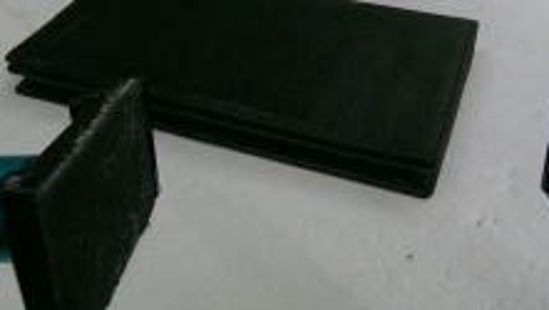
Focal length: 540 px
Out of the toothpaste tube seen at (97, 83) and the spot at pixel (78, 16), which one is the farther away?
I'd need a view that shows the toothpaste tube, and this one doesn't.
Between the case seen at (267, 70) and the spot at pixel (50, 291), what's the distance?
14.8 cm
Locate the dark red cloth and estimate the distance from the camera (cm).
I can't spot any dark red cloth.
